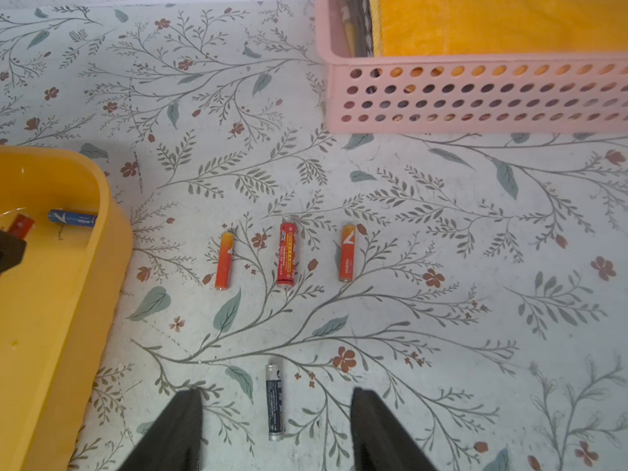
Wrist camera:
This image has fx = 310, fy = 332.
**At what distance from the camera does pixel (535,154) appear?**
That's 0.31 m.

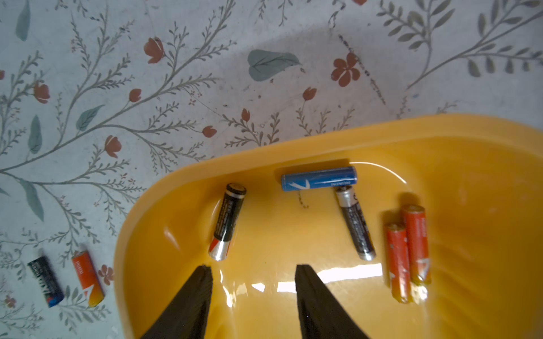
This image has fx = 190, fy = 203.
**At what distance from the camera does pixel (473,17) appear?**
That's 0.10 m.

